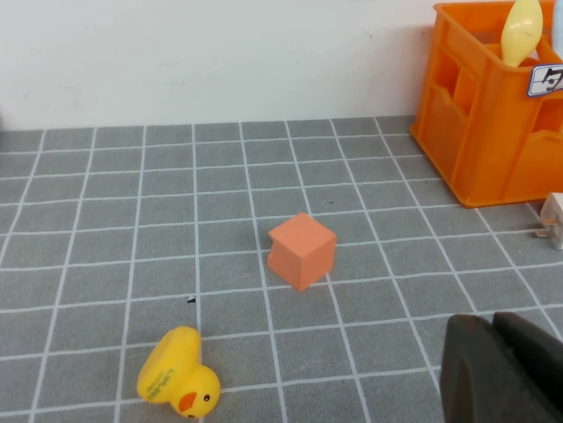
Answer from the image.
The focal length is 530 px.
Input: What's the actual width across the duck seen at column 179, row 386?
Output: 4.5cm
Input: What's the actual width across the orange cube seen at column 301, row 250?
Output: 5.5cm
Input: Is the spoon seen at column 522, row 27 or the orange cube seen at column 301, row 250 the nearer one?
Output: the orange cube
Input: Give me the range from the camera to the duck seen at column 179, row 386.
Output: 29.6cm
